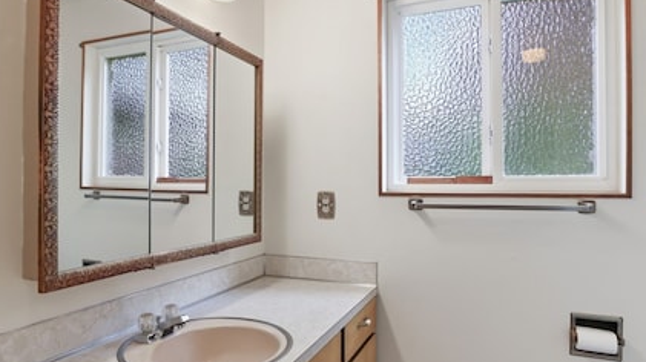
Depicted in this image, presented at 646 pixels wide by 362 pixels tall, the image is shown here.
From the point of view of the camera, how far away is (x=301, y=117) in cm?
202

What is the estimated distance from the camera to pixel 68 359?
1.03m

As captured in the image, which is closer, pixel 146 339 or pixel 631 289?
pixel 146 339

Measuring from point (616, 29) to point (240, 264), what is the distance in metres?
1.75

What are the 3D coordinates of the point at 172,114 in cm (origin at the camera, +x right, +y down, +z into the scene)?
(-53, -23, 146)

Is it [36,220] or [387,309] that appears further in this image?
[387,309]

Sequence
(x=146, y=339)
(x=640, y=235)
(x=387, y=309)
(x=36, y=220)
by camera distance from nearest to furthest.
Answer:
(x=36, y=220) < (x=146, y=339) < (x=640, y=235) < (x=387, y=309)

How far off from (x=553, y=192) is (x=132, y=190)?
152cm

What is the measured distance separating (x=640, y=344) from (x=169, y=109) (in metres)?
1.88

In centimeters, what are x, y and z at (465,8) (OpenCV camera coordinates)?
(62, -75, 191)

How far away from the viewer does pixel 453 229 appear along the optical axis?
179 cm

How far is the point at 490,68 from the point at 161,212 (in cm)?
143

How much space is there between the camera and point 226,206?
175 cm

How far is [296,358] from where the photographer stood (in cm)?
108

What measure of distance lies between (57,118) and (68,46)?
194 millimetres

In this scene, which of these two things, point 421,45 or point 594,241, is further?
point 421,45

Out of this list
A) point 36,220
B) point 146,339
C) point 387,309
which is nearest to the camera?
point 36,220

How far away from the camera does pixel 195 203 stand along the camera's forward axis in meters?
1.57

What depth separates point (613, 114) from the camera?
65.0 inches

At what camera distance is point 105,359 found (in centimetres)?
105

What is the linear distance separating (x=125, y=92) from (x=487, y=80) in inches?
55.8

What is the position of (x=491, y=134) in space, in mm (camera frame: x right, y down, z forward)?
(698, -192, 1809)

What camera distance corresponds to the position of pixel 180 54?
4.92 feet
